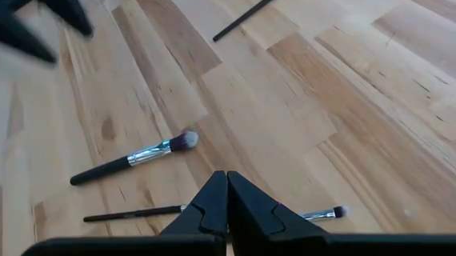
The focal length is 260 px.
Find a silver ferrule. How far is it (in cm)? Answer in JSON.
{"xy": [158, 150], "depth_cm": 25.7}
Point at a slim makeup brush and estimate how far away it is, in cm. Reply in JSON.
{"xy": [185, 141], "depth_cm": 24.9}
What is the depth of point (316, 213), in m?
0.193
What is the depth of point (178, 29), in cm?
34.2
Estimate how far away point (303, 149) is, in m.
0.218
